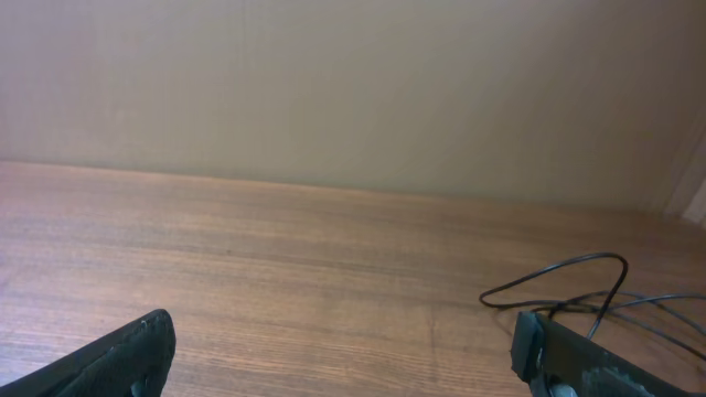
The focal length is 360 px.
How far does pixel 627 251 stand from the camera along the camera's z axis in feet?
1.630

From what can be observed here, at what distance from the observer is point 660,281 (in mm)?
436

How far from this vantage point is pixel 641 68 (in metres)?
0.534

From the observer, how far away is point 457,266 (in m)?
0.444

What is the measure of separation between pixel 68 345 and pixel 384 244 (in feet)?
1.126

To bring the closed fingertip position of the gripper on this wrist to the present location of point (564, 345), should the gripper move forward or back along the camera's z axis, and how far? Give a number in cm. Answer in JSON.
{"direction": "back", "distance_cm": 1.8}

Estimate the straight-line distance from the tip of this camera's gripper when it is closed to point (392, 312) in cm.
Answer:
28.6

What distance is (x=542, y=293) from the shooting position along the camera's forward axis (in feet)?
1.325

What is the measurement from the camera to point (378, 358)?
312 mm

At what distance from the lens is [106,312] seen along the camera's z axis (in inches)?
13.44

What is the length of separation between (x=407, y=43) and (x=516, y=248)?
1.120ft

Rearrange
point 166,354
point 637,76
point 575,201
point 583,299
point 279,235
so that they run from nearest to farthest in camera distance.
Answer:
point 166,354 → point 583,299 → point 279,235 → point 637,76 → point 575,201

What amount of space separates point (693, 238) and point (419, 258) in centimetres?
44.5

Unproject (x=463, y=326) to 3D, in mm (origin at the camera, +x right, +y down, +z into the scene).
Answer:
(113, 127, 351)

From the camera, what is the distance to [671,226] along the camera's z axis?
1.889 ft

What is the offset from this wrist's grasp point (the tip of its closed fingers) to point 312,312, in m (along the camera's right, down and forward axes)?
(-0.036, 0.081, 0.264)

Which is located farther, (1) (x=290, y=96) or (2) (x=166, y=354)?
(1) (x=290, y=96)

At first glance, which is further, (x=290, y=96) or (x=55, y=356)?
(x=290, y=96)

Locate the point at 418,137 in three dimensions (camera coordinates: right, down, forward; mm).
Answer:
(117, -102, 605)

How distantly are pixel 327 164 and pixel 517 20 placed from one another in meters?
0.370

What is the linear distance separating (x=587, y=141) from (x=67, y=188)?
854 millimetres

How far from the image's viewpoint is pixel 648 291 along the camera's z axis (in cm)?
41.7

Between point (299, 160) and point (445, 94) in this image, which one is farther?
point (299, 160)

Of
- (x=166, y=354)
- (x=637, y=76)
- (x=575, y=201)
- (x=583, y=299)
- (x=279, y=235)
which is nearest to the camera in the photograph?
(x=166, y=354)

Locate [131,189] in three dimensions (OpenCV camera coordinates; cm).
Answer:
(-35.8, -1.4, 58.5)

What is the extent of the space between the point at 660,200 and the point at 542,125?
0.850 feet

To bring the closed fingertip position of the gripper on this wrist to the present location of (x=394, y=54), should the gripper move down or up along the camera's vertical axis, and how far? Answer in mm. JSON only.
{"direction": "up", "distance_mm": 257}
